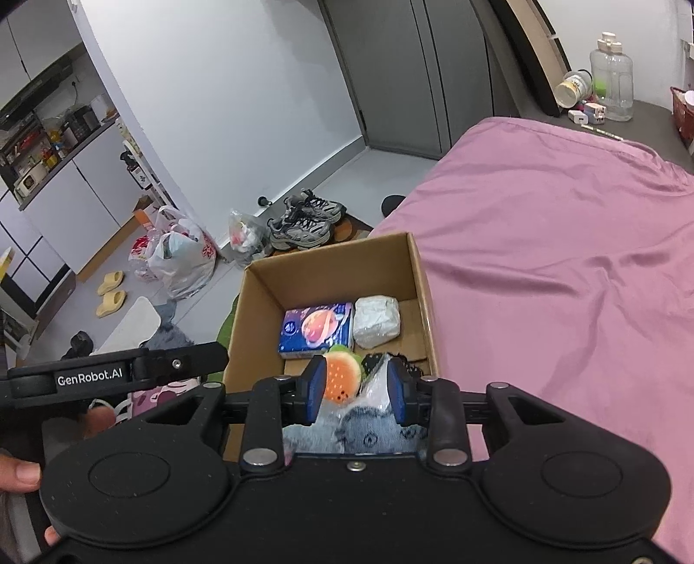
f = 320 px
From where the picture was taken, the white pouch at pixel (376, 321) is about 0.292 meters away.
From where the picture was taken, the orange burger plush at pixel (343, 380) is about 0.267 meters away.
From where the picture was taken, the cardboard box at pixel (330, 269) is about 0.299 meters away.
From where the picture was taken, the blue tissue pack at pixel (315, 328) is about 0.310 meters away.
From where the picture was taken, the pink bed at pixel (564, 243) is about 0.315 meters away.
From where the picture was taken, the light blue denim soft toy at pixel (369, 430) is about 0.189 meters away.
